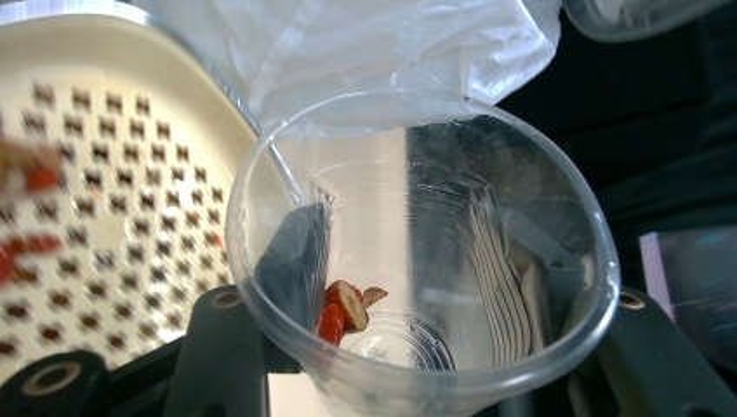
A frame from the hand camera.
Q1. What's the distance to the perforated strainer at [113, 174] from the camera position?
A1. about 15.0 centimeters

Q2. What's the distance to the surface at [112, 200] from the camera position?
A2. about 14.8 centimeters

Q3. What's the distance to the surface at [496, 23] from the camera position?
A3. about 17.2 centimeters

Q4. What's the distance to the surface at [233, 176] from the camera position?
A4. about 19.3 centimeters

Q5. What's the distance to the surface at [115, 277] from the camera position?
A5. about 14.5 centimeters

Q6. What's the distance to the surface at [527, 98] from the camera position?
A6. about 147.9 centimeters

